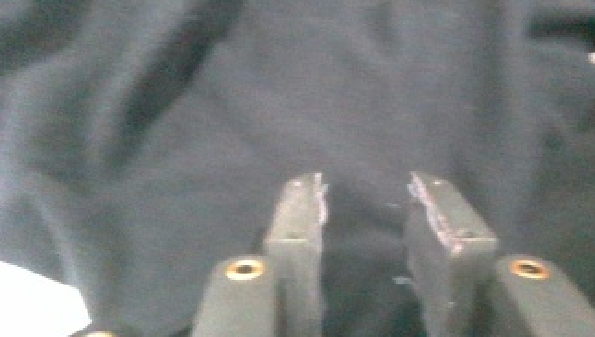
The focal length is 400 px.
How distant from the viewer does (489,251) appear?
7.1 cm

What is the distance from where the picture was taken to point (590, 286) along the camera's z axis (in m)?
0.189

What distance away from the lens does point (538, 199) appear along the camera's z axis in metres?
0.216

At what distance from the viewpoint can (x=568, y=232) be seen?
206 millimetres

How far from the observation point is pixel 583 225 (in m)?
0.207

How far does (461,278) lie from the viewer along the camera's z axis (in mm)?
71

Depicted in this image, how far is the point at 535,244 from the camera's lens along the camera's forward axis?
0.205 meters
